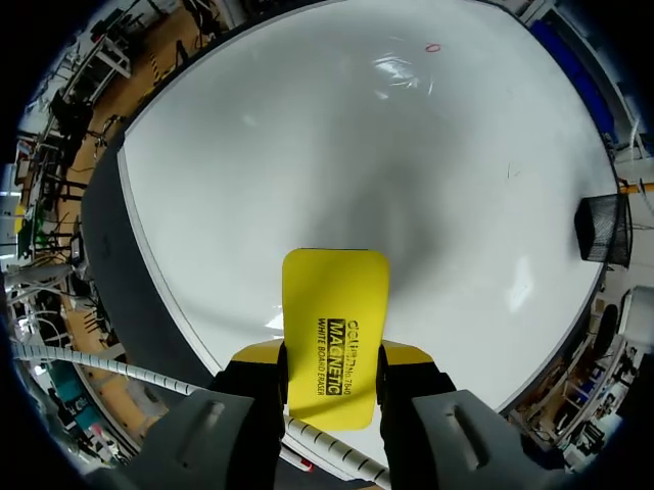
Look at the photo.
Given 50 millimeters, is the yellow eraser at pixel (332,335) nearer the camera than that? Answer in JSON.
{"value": false}
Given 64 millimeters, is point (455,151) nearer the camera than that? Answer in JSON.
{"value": false}
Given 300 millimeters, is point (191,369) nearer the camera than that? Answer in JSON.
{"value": true}
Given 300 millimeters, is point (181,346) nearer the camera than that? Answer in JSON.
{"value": true}
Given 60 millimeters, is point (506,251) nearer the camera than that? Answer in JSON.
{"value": false}
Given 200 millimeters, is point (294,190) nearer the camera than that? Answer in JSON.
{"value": true}
